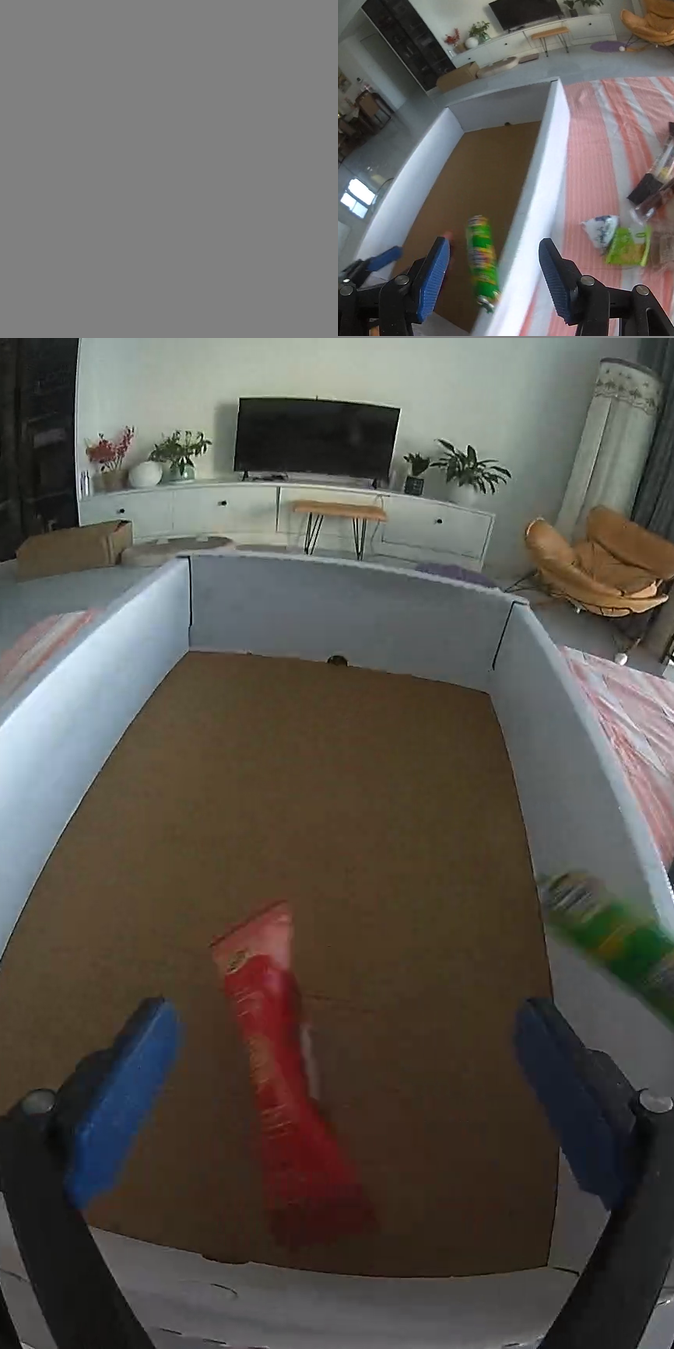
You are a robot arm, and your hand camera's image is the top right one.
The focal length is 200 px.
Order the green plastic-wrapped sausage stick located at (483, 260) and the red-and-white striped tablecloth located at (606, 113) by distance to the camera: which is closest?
green plastic-wrapped sausage stick
